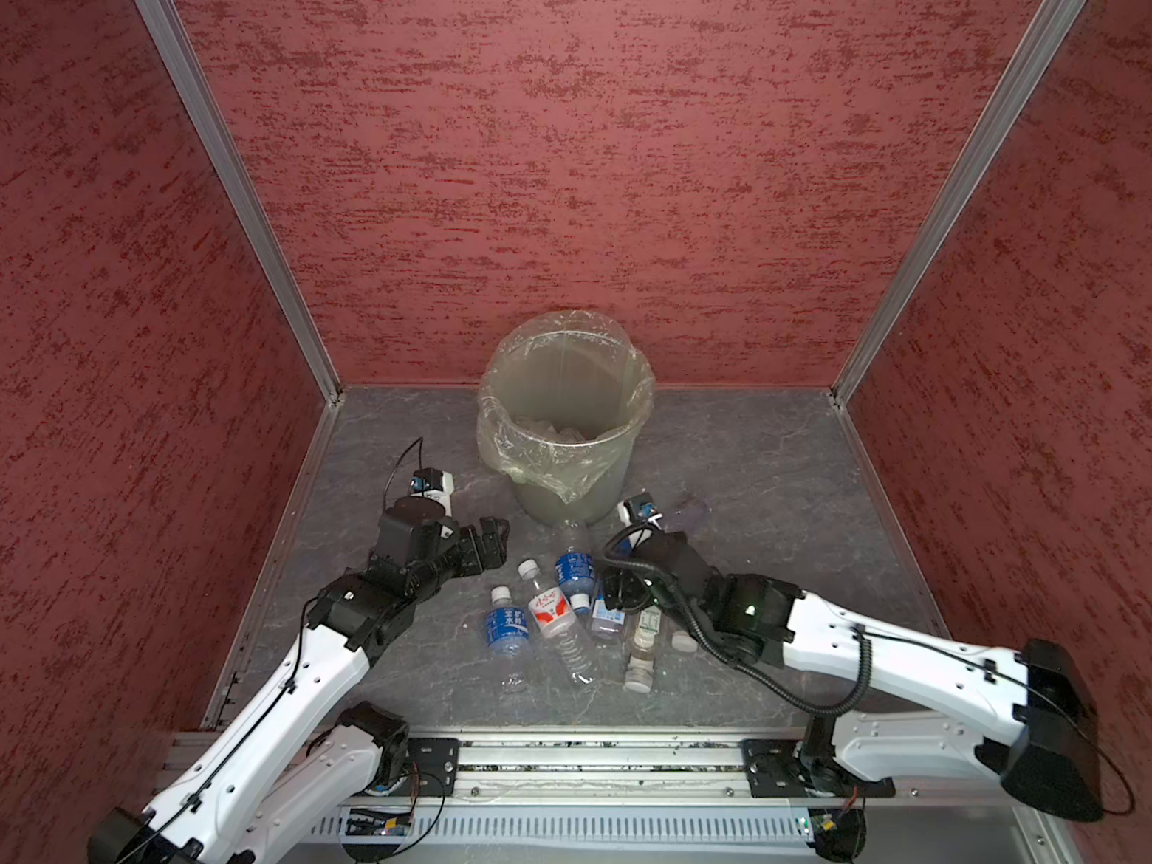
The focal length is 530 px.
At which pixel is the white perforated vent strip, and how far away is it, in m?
(427, 828), 0.712 m
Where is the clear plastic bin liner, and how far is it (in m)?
(561, 391), 1.024 m
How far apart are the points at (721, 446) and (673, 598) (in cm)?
63.5
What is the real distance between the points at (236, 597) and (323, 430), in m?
0.421
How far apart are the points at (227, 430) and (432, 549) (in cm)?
53.7
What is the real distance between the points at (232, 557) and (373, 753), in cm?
48.4
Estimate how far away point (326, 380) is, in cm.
123.6
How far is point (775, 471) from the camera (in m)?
1.100
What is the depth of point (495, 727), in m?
0.804
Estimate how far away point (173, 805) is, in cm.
40.7
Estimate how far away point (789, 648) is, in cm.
50.9
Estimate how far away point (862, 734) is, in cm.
61.4
